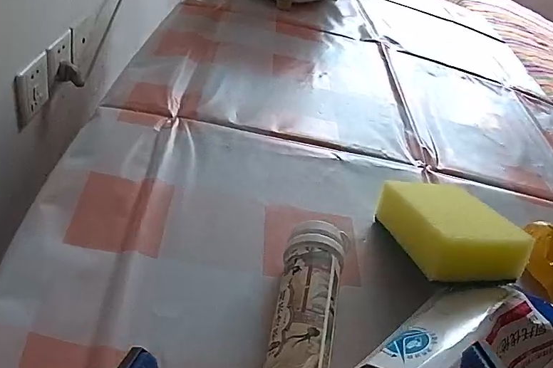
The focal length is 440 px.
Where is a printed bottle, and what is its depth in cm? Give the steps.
Pixel: (303, 324)
Edges: (271, 320), (334, 330)
Span in the image = √((334 - 271)² + (330 - 320)²) = 64 px
Actual span ≈ 2.8 cm
Distance from the camera = focal length × actual span / span in the image = 440 × 2.8 / 64 = 19.2 cm
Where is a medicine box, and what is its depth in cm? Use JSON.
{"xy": [442, 360], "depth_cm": 16.3}
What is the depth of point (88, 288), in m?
0.20
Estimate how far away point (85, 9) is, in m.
0.61
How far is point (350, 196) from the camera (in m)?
0.30
